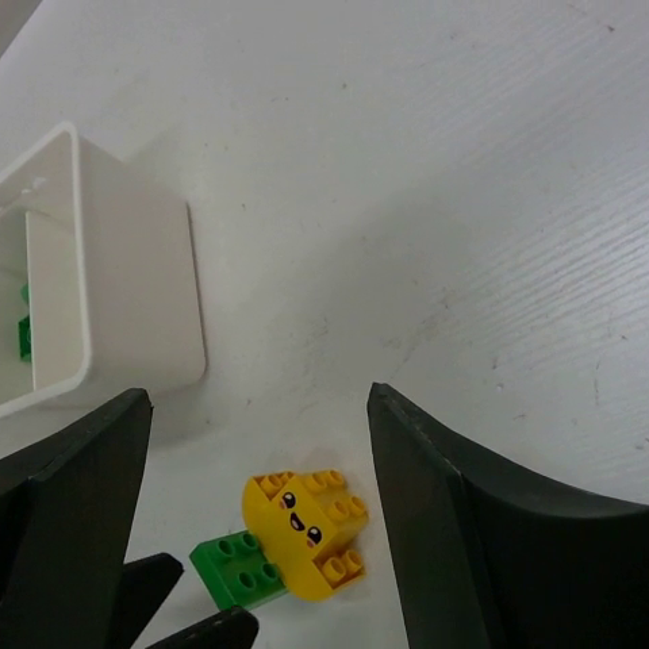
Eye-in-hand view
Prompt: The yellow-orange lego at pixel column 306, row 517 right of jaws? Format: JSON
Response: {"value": true}

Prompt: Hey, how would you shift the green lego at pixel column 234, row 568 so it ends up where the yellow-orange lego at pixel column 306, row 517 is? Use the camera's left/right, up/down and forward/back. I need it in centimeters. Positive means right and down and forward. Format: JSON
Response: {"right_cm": 3.1, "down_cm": -1.9, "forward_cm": 0.8}

